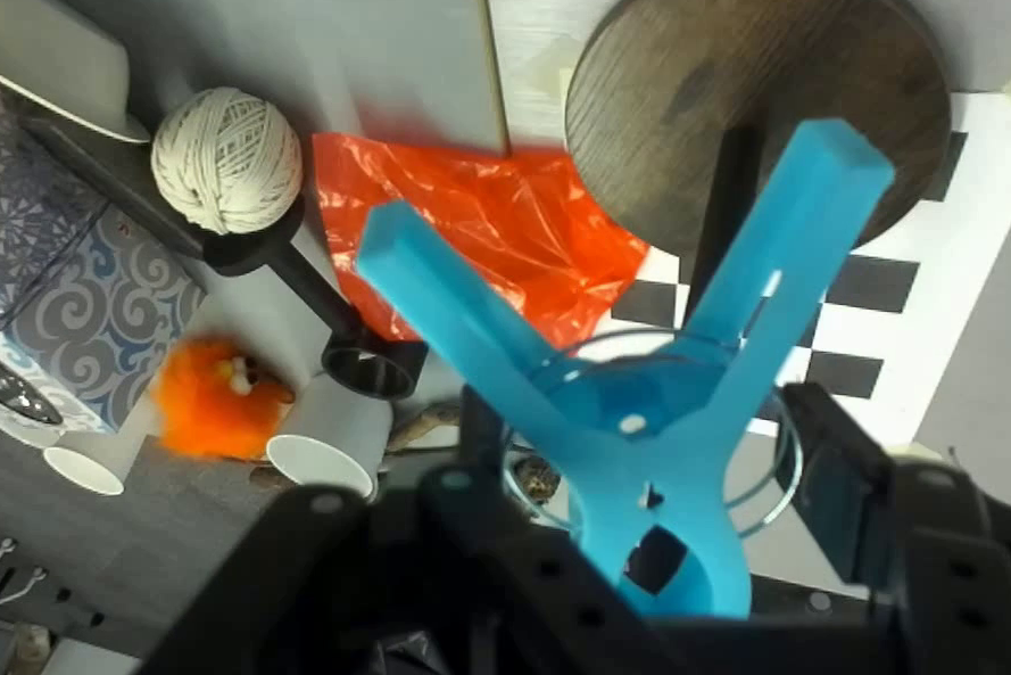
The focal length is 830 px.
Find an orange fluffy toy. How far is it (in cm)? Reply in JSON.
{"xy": [217, 400], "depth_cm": 67.4}
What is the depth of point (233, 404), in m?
0.681
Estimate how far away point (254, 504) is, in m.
3.317
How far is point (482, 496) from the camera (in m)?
0.120
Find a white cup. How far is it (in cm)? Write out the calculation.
Pixel: (331, 435)
Endpoints: (287, 418), (381, 459)
Apparent size = √((381 − 287)² + (459 − 418)²) = 103 px
Actual size ≈ 8.0 cm
Distance = focal length × actual size ÷ apparent size = 830 × 8.0 ÷ 103 = 64.5 cm
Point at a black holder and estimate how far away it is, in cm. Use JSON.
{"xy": [370, 361], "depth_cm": 59.6}
